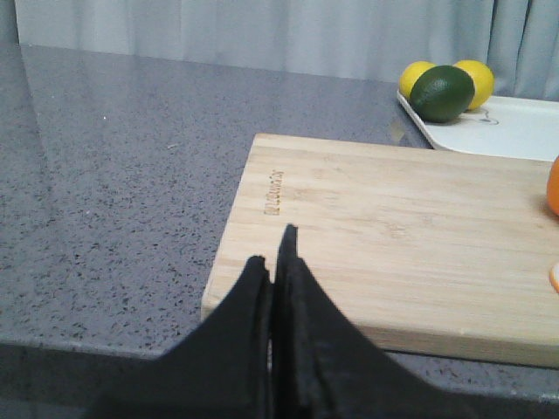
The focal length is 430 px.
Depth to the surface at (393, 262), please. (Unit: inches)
9.4
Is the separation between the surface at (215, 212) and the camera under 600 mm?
yes
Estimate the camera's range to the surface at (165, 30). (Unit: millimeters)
749
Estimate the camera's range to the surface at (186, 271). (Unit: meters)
0.241
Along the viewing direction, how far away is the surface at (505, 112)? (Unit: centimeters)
62.4
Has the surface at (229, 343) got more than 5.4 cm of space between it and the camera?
yes
